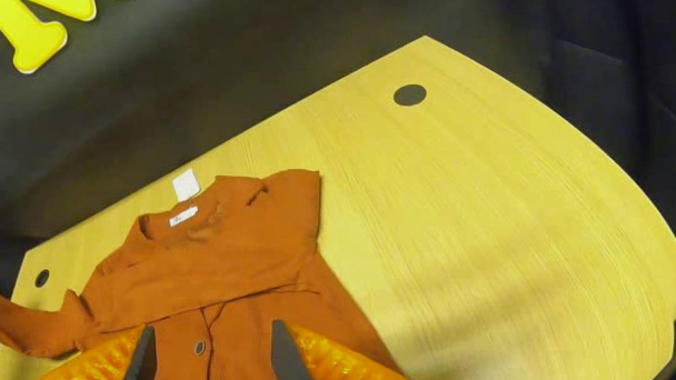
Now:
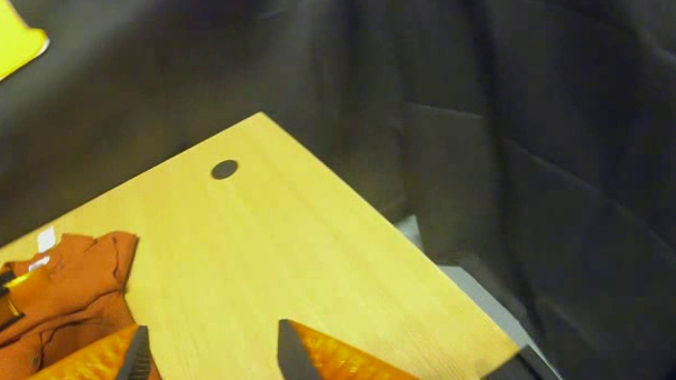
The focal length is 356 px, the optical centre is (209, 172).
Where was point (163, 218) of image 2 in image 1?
[347, 152]
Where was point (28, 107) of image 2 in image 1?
[164, 27]
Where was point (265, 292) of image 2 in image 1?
[504, 235]
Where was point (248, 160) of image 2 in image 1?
[435, 85]
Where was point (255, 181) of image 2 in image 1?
[453, 108]
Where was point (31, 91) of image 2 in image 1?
[169, 8]
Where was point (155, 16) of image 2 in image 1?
out of view
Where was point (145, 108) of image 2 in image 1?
[309, 27]
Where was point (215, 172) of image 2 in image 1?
[398, 98]
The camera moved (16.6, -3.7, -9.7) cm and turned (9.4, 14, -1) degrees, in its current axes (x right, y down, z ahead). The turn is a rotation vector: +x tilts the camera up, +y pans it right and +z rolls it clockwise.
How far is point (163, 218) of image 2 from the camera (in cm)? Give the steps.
Same point in image 1: (347, 152)
Lens distortion: too large to triangulate
Estimated depth ≈ 63.0 cm
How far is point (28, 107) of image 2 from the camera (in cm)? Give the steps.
Same point in image 1: (164, 27)
Lens distortion: too large to triangulate
Estimated depth ≈ 62.3 cm
